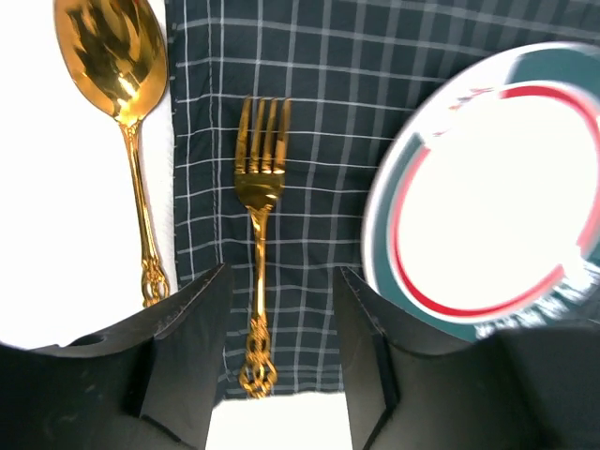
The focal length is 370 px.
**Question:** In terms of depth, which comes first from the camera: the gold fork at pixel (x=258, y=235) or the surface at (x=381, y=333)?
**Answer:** I'd say the surface at (x=381, y=333).

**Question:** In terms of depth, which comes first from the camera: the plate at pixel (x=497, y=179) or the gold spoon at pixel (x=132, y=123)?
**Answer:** I'd say the gold spoon.

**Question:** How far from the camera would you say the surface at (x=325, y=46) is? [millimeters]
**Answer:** The surface at (x=325, y=46) sits about 182 mm away.

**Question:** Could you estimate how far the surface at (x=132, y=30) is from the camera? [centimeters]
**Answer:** Approximately 14.4 cm.

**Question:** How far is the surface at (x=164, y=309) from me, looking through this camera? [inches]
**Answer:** Approximately 3.7 in.

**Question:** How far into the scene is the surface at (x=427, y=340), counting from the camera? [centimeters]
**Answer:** Somewhere near 7.2 cm.

